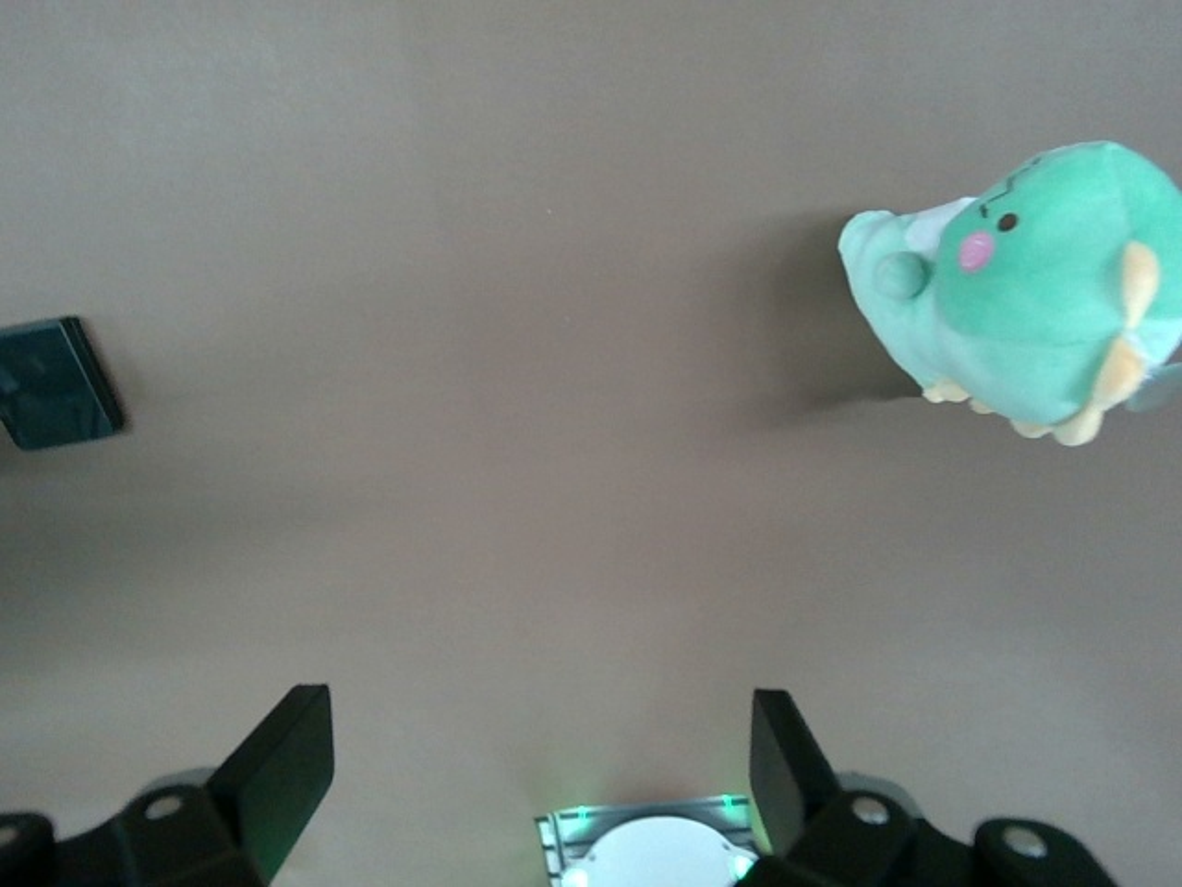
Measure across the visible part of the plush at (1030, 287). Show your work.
Physical span ≈ 12.3 cm
Edge pixels: (997, 185), (1082, 442)
Span in pixels = √((1082 − 997)² + (442 − 185)²) = 271 px
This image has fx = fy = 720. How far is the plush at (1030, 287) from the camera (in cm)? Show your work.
Distance = focal length × physical span ÷ span in pixels = 720 × 12.3 ÷ 271 = 32.7 cm
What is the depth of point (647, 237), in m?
0.455
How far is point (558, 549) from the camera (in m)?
0.545
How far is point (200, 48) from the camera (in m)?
0.412
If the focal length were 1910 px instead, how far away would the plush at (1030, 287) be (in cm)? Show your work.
Distance = focal length × physical span ÷ span in pixels = 1910 × 12.3 ÷ 271 = 86.7 cm
